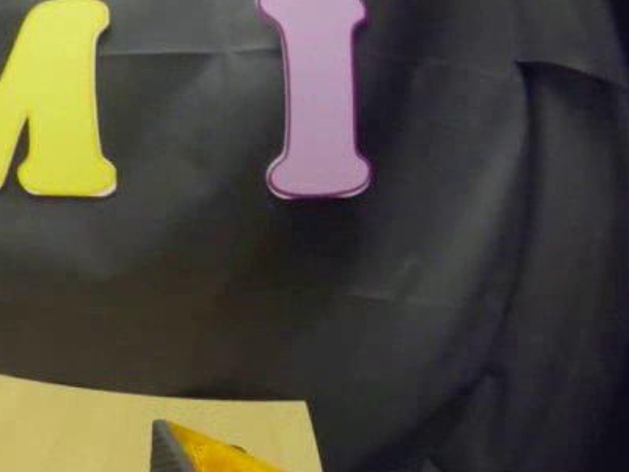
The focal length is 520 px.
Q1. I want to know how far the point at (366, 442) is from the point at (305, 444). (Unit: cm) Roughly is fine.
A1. 19

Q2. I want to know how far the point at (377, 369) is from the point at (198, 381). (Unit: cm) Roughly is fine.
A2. 29

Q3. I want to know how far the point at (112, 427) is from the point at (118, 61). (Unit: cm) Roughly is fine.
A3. 59

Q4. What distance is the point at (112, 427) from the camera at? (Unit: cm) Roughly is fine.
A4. 66

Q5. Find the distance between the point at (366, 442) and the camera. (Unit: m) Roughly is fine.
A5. 0.86

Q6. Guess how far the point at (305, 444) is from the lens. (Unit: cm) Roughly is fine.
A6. 73

